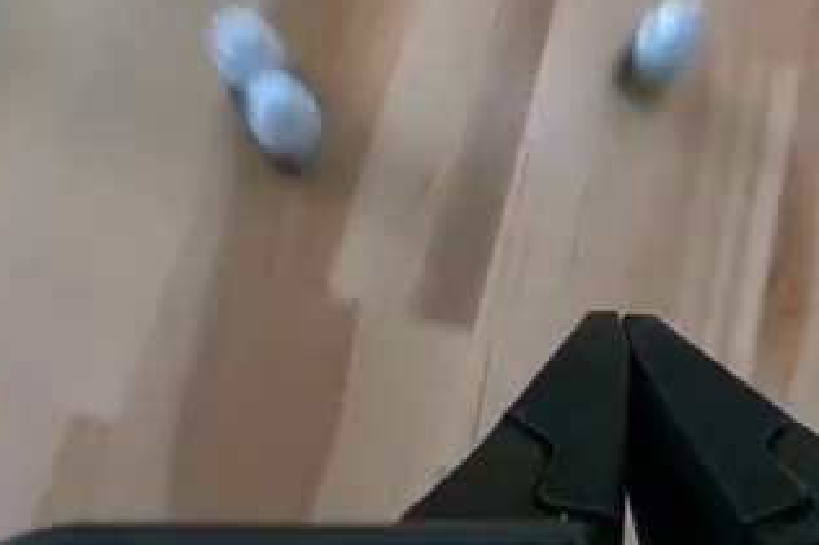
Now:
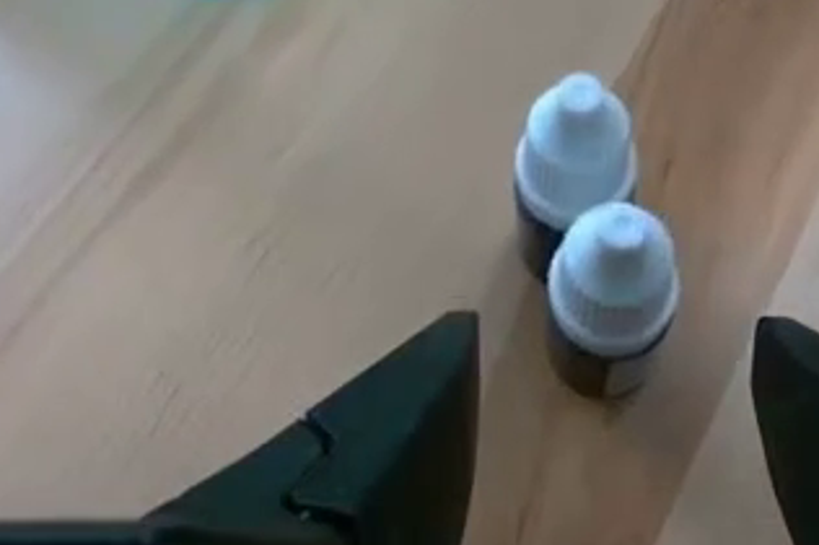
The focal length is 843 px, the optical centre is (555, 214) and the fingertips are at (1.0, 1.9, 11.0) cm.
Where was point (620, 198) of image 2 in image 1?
[276, 67]
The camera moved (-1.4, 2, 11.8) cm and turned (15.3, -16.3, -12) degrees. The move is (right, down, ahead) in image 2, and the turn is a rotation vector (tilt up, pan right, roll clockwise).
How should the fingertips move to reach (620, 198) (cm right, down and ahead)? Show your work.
Same point in image 1: (276, 67)
Lens distortion: small
With the camera's turn undone = (276, 67) rotated by (-15.3, 16.3, 12) degrees = (538, 268)
Disparity in x = 538 - 620 = -82 px
Pixels from centre = 538 - 555 = -17 px
Depth = (focal length × move right - pixels from centre × move ahead) / disparity = (843 × (-1.4) - (-17) × 11.8) / (-82) = (-1180.2 - (-200.6)) / (-82) = -979.6 / (-82) = 11.9 cm
Right of the camera = (x - centre x) × depth / focal length = (620 - 555) × 11.9 / 843 = 0.9 cm
Down from the camera = (y - centre y) × depth / focal length = (198 - 214) × 11.9 / 843 = -0.2 cm
From the fingertips = (right, down, depth) - fingertips = (0.9, -0.2, 11.9) - (1.0, 1.9, 11.0) = (-0.1, -2.1, 0.9) cm
If I closed now, would that point be between the fingertips? no
